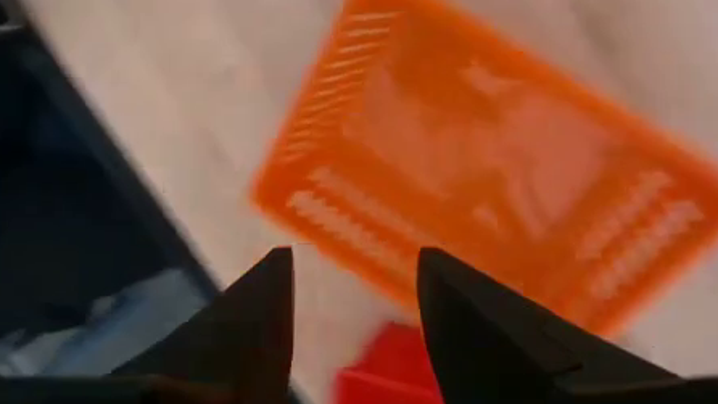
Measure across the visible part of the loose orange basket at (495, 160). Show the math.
Real size: about 14.7 cm
Edge pixels: (305, 82), (655, 293)
Apparent size = sqrt((655 - 305)^2 + (293 - 82)^2) = 409 px
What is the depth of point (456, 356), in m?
0.086
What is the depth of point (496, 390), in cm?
7.2
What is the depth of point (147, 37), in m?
0.276
